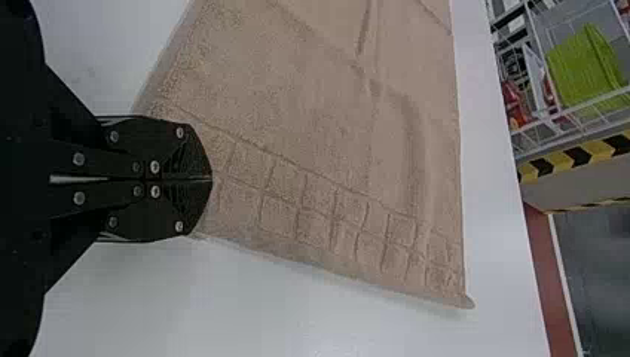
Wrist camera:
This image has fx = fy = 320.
distance camera the towel at x=312, y=134
=> The camera sees the towel at x=312, y=134 at a depth of 27.3 centimeters.
The spot at pixel x=568, y=220: how much farther than the spot at pixel x=137, y=255?
=> From the camera, the spot at pixel x=568, y=220 is more distant than the spot at pixel x=137, y=255 by 281.1 centimeters.
Measure how far the spot at pixel x=577, y=36 and the towel at x=312, y=134 are from each other.
=> As the crow flies, the spot at pixel x=577, y=36 to the towel at x=312, y=134 is 170.7 centimeters.
